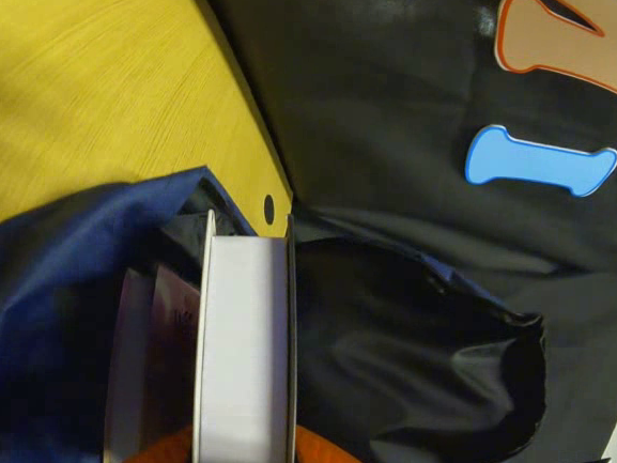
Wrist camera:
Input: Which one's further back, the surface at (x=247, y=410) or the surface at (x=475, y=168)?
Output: the surface at (x=475, y=168)
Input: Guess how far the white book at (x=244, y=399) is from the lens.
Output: 0.087 metres
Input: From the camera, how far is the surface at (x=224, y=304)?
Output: 0.104 metres
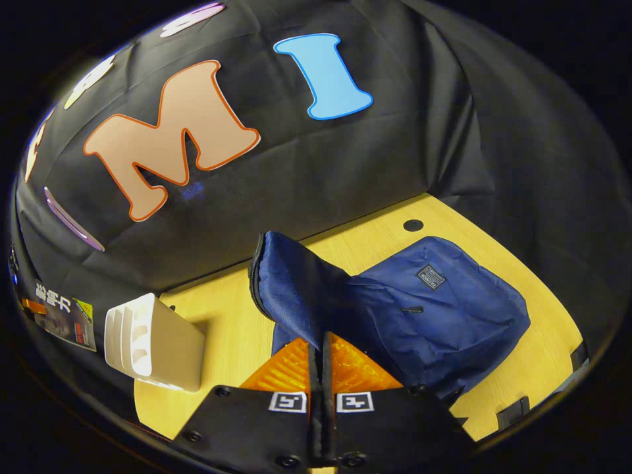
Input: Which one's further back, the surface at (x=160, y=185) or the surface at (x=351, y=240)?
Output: the surface at (x=351, y=240)
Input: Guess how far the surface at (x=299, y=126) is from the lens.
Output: 0.350 metres
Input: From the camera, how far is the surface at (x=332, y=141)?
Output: 0.384 metres
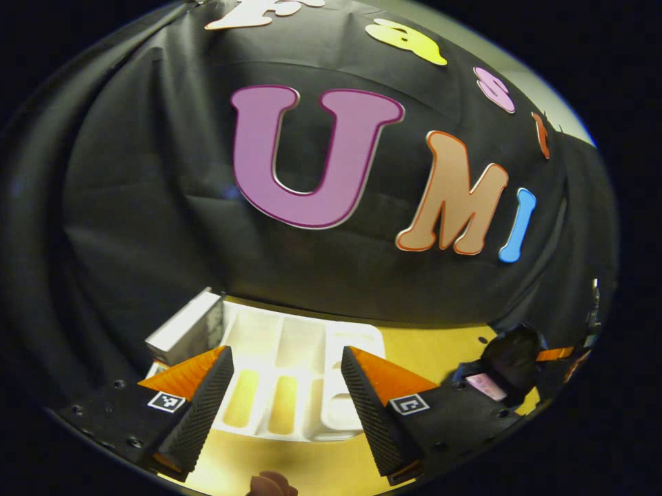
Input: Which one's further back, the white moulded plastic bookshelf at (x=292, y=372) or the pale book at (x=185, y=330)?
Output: the white moulded plastic bookshelf
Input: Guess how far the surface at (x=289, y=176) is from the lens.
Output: 0.374 metres
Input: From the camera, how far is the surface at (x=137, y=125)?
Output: 0.240 metres
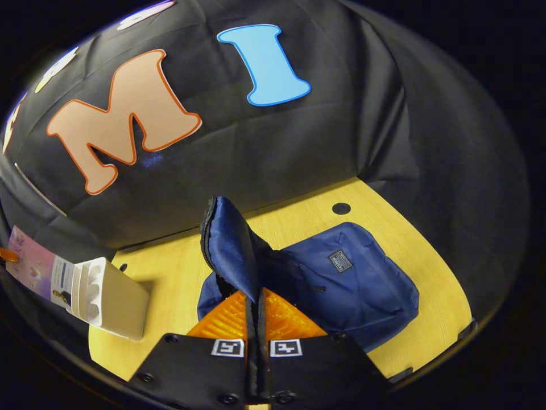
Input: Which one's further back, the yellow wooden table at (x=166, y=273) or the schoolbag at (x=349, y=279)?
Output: the yellow wooden table
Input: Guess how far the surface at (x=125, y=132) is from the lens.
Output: 0.247 metres
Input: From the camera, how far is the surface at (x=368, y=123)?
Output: 0.422 metres
